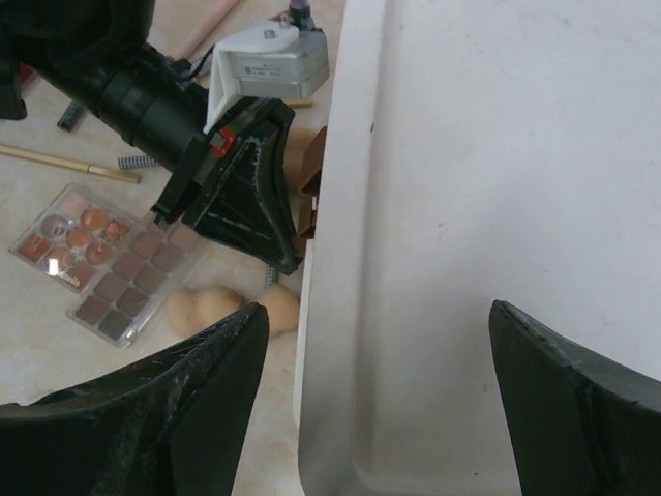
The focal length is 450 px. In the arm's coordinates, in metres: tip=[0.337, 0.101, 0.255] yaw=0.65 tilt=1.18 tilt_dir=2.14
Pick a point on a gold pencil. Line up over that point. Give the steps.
Gold pencil: at (65, 164)
Going straight down, the gripper lands at: (378, 312)
Offset right in the picture ≈ -0.227 m
Offset up in the picture ≈ 0.155 m
Picture right, in the arm's axes = (cos(yaw), sin(yaw)) = (cos(0.65), sin(0.65)) = (0.796, 0.605)
Picture up, in the arm's axes = (-sin(yaw), cos(yaw)) = (-0.605, 0.796)
Move = offset right × picture right + offset up × picture up = -0.227 × (0.796, 0.605) + 0.155 × (-0.605, 0.796) = (-0.274, -0.014) m
New position = tip + move = (0.337, 0.101) + (-0.274, -0.014) = (0.063, 0.087) m
Length of the move = √((-0.274)² + (-0.014)²) = 0.274 m
Lined up to begin with (within 0.02 m)? 0.274 ≥ 0.02, so no
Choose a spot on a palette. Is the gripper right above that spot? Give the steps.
Palette: at (114, 309)
Going straight down, the gripper lands at: (378, 312)
Offset right in the picture ≈ -0.170 m
Offset up in the picture ≈ 0.036 m
Picture right, in the arm's axes = (cos(yaw), sin(yaw)) = (cos(0.65), sin(0.65)) = (0.796, 0.605)
Picture up, in the arm's axes = (-sin(yaw), cos(yaw)) = (-0.605, 0.796)
Move = offset right × picture right + offset up × picture up = -0.170 × (0.796, 0.605) + 0.036 × (-0.605, 0.796) = (-0.157, -0.074) m
New position = tip + move = (0.337, 0.101) + (-0.157, -0.074) = (0.180, 0.027) m
Length of the move = √((-0.157)² + (-0.074)²) = 0.174 m
Lined up (within 0.02 m)? 0.174 ≥ 0.02, so no
